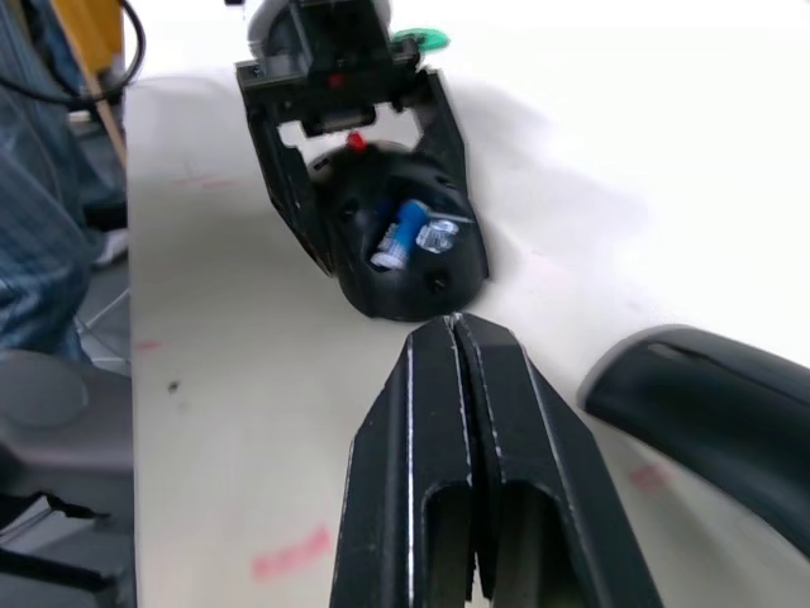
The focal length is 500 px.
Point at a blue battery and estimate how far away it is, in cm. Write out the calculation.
Pixel: (395, 247)
Edges: (385, 267), (421, 203)
Apparent span = sqrt((421 - 385)^2 + (267 - 203)^2) = 73 px
Physical span: about 2.9 cm
Distance = focal length * physical span / apparent span = 500 * 2.9 / 73 = 19.9 cm
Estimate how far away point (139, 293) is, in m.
0.202
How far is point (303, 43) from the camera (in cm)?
20.0
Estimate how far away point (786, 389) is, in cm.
12.2
